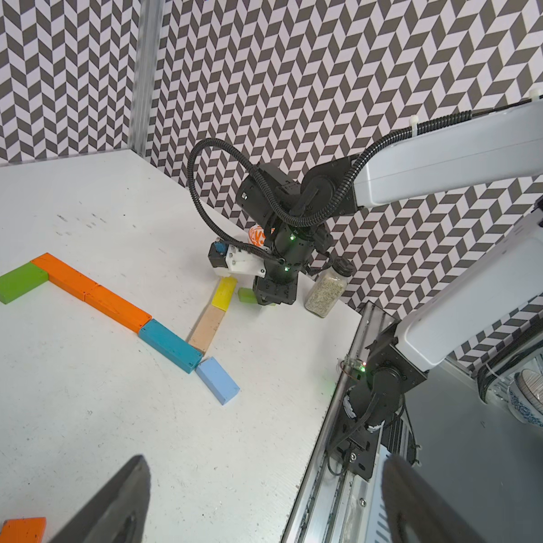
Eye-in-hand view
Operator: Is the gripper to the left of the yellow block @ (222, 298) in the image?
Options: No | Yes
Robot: No
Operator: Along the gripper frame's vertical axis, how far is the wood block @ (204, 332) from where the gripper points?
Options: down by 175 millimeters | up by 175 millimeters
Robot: down by 175 millimeters
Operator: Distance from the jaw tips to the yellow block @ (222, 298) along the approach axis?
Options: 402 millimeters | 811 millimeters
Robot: 402 millimeters
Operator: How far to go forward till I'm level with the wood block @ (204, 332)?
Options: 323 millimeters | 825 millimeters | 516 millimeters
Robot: 323 millimeters
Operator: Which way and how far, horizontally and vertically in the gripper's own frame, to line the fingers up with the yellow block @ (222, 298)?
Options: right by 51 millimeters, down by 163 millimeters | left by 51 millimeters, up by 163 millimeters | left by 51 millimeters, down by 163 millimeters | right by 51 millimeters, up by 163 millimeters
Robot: left by 51 millimeters, down by 163 millimeters
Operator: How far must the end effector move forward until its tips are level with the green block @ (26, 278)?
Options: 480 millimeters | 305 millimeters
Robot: 305 millimeters
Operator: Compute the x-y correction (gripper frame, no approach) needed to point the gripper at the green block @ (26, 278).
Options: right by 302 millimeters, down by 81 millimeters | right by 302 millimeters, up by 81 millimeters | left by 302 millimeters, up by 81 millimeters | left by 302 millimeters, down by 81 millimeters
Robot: left by 302 millimeters, down by 81 millimeters
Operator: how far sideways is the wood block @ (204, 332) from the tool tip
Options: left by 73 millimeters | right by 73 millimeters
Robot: left by 73 millimeters
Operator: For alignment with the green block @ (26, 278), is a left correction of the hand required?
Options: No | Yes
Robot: Yes
